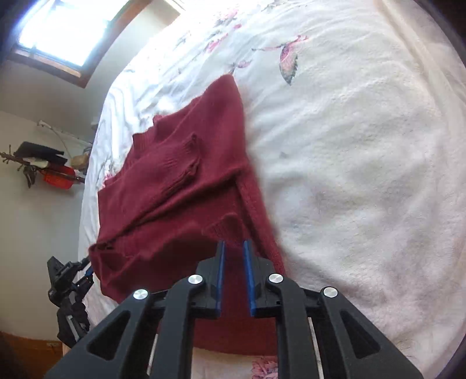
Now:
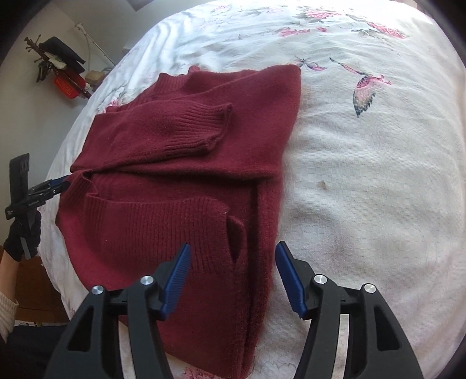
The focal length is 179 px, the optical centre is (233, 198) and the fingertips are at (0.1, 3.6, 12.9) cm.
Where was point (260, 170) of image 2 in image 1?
[231, 170]
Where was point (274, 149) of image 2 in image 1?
[234, 149]
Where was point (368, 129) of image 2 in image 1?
[302, 89]
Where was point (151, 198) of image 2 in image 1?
[169, 232]
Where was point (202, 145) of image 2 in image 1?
[186, 174]
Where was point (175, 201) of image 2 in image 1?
[186, 224]
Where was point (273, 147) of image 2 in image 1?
[233, 148]
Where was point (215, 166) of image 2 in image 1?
[201, 184]
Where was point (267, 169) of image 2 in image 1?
[235, 167]
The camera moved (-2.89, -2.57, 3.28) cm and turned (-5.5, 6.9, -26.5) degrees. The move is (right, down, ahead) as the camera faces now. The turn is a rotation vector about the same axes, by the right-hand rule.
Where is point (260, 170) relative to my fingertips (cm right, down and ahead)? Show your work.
In image 1: (231, 170)
Lens distortion: small
Corrected for the turn = (231, 170) rotated by (5.5, -6.9, 26.5) degrees = (227, 150)
Shift in x = 227 − 260 = -33 px
Pixels from centre = 227 − 233 = -6 px
Depth = (focal length × move right − pixels from centre × move ahead) / shift = (179 × (-2.89) − (-6) × 3.28) / (-33) = (-517.31 − (-19.68)) / (-33) = -497.63 / (-33) = 15.1 cm
Right of the camera = (x − centre x) × depth / focal length = (260 − 233) × 15.1 / 179 = 2.3 cm
Down from the camera = (y − centre y) × depth / focal length = (170 − 198) × 15.1 / 179 = -2.4 cm
From the fingertips = (right, down, depth) − fingertips = (2.3, -2.4, 15.1) − (0.1, 3.6, 12.9) = (2.2, -6.0, 2.2) cm
If I closed now, would that point be between the fingertips? no
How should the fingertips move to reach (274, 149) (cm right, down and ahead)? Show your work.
In image 1: (234, 149)
Lens distortion: small
Corrected for the turn = (234, 149) rotated by (5.5, -6.9, 26.5) degrees = (239, 131)
Shift in x = 239 − 274 = -35 px
Pixels from centre = 239 − 233 = 6 px
Depth = (focal length × move right − pixels from centre × move ahead) / shift = (179 × (-2.89) − 6 × 3.28) / (-35) = (-517.31 − 19.68) / (-35) = -536.99 / (-35) = 15.3 cm
Right of the camera ≈ 3.7 cm
Down from the camera ≈ -4.4 cm
From the fingertips = (right, down, depth) − fingertips = (3.7, -4.4, 15.3) − (0.1, 3.6, 12.9) = (3.6, -8.0, 2.4) cm
If I closed now, would that point be between the fingertips? no
